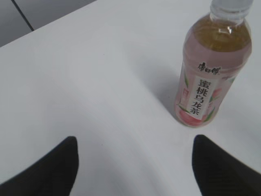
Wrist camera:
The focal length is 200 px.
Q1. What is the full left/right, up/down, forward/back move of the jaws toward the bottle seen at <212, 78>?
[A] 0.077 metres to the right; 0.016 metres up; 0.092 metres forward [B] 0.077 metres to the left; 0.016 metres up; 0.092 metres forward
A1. [A] 0.077 metres to the right; 0.016 metres up; 0.092 metres forward

